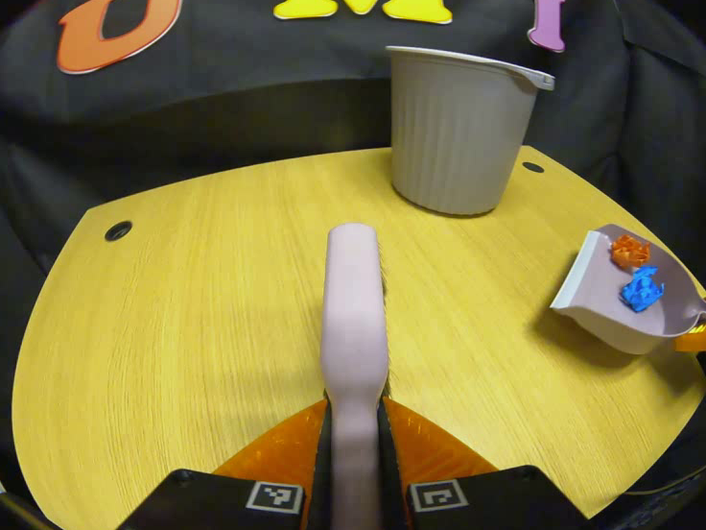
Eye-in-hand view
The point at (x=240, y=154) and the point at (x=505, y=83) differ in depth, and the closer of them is the point at (x=505, y=83).
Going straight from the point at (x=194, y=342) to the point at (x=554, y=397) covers 32.0 cm.
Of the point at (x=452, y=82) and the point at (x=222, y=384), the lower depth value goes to the point at (x=222, y=384).
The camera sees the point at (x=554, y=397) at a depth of 19.6 cm.
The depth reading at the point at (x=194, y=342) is 23.9 cm.
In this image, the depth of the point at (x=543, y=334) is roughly 24.6 cm.
